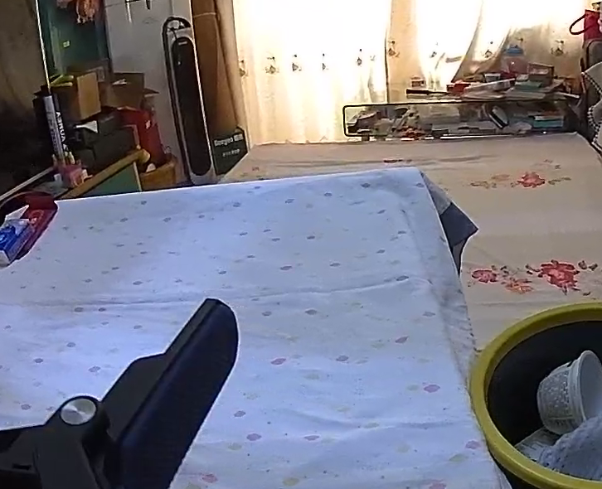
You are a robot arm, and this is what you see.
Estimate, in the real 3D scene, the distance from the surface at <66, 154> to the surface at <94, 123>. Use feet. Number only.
0.7

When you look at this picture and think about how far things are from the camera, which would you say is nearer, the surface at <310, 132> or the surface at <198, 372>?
surface at <198, 372>

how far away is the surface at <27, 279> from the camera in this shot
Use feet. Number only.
1.9

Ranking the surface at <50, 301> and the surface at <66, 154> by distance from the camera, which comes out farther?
surface at <66, 154>

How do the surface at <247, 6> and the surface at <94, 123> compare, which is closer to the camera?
surface at <94, 123>

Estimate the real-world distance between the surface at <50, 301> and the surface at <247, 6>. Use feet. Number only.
9.2

